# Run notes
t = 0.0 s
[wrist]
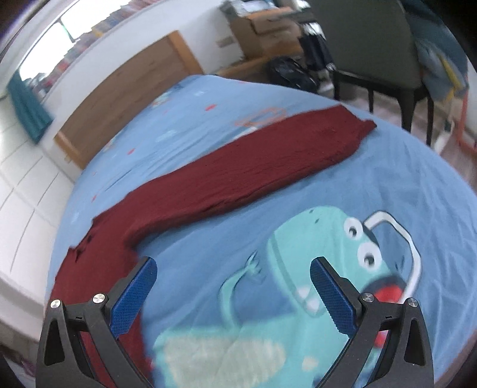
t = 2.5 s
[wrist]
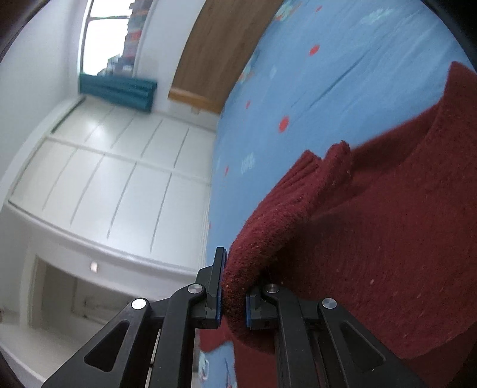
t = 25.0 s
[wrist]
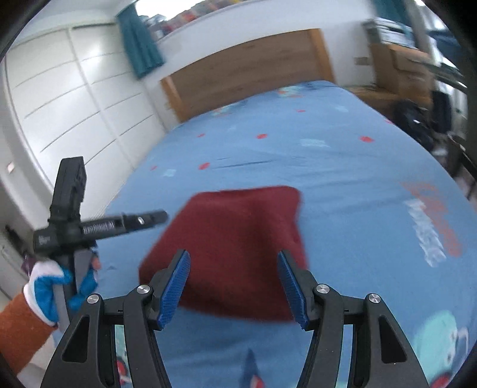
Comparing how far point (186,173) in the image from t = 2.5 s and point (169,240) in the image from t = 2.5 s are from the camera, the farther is point (186,173) in the image from t = 2.5 s.
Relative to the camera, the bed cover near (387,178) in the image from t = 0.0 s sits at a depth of 163 millimetres.
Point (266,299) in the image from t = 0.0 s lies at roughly 150 millimetres from the camera.
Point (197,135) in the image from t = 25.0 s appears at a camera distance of 1028 millimetres.
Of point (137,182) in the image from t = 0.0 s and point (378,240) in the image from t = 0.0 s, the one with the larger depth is point (137,182) in the image from t = 0.0 s.
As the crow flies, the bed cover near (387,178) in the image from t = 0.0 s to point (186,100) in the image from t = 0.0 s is 924 millimetres.
